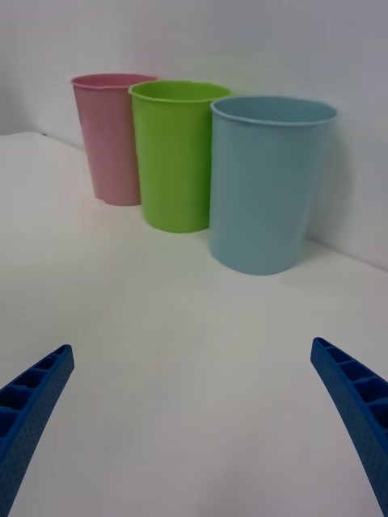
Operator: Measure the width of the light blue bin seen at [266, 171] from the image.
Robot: 138 mm
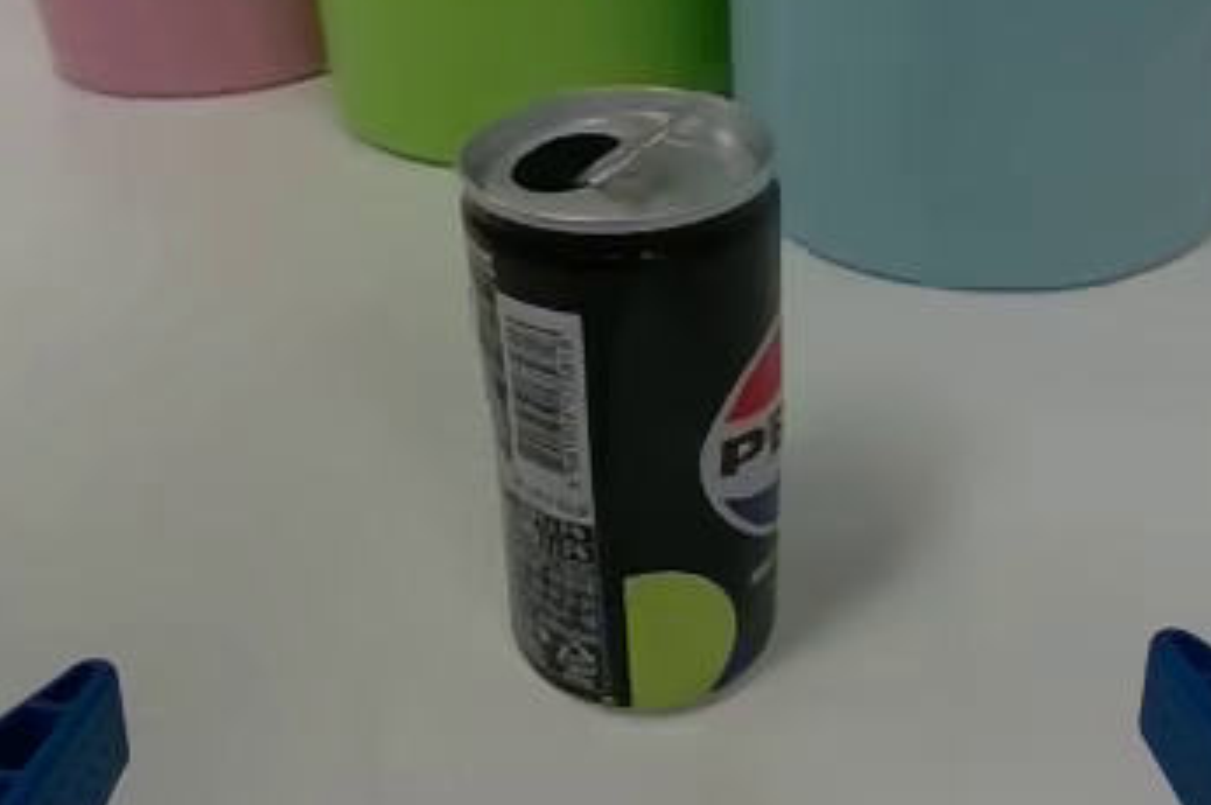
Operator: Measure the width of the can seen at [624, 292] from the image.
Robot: 48 mm
